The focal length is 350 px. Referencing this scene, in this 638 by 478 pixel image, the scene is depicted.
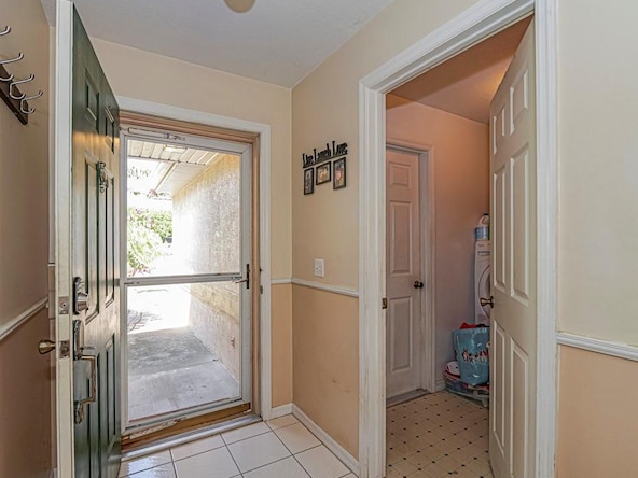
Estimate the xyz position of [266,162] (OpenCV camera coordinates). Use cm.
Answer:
(-38, -56, 256)

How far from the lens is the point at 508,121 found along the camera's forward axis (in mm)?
1605

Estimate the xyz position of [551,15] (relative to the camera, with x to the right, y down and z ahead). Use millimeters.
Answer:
(722, -694, 1063)

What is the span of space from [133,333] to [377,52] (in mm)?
2329

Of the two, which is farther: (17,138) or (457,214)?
(457,214)

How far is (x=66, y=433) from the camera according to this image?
1136mm

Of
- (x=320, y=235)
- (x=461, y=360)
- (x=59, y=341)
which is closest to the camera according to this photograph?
(x=59, y=341)

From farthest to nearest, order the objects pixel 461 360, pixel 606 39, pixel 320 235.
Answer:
pixel 461 360, pixel 320 235, pixel 606 39

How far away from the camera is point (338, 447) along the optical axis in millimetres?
2079

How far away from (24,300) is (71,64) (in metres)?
1.04

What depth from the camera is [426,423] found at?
246 centimetres

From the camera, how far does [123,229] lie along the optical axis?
2.27 metres

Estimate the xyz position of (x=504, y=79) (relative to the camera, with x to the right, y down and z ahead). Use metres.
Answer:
(0.90, -0.77, 1.66)

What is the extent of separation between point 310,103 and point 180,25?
90 centimetres

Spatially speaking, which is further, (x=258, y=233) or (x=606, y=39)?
(x=258, y=233)

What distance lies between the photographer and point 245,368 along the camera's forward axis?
268cm

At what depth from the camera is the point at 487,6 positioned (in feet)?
4.16

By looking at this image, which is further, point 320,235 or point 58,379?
point 320,235

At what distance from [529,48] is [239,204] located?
2.03 metres

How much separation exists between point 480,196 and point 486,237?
0.42m

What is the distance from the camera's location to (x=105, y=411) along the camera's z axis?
167 centimetres

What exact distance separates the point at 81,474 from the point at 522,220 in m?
1.94

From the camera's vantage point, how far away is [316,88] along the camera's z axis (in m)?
2.38
